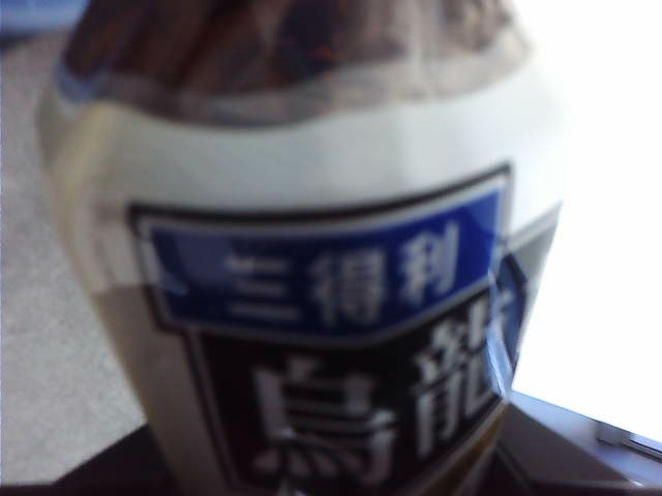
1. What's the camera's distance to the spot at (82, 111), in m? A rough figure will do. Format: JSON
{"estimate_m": 0.10}
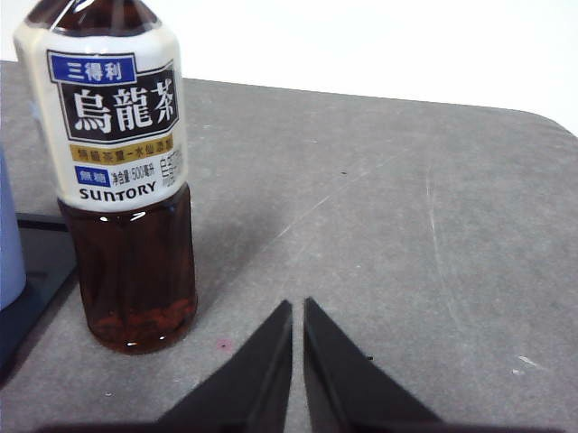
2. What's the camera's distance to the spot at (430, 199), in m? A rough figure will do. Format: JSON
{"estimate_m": 0.42}
